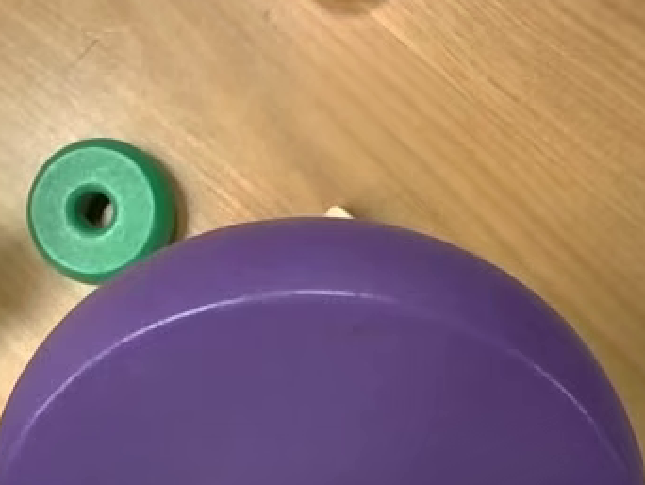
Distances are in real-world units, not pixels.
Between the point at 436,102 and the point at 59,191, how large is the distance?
6.12 inches

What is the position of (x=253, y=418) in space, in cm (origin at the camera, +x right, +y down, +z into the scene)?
(-0.7, 1.8, 7.4)

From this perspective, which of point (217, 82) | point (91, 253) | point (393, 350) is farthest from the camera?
point (217, 82)

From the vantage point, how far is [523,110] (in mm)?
302

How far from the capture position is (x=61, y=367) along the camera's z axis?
0.075 metres

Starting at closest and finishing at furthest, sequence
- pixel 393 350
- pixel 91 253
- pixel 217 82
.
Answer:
pixel 393 350, pixel 91 253, pixel 217 82

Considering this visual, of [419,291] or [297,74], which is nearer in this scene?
[419,291]

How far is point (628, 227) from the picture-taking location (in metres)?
0.300

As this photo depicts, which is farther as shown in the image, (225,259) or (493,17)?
(493,17)

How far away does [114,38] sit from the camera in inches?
12.08

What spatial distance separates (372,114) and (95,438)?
0.799ft

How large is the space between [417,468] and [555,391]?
0.053 feet

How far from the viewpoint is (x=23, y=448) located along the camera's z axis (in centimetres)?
7.6

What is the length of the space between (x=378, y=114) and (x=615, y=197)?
103 millimetres

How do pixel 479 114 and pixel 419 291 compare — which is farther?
pixel 479 114

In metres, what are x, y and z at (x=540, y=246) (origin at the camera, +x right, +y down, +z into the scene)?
(0.089, 0.002, 0.301)

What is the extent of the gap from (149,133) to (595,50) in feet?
0.610

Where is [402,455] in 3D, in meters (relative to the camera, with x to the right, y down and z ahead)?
(0.008, 0.022, 0.075)

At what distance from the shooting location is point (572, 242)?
30.0 cm

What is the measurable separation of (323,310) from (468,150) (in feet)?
0.798

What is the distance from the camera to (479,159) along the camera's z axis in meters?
0.302

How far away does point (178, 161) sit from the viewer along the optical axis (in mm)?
305

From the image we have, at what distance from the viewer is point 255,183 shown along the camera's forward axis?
304 millimetres
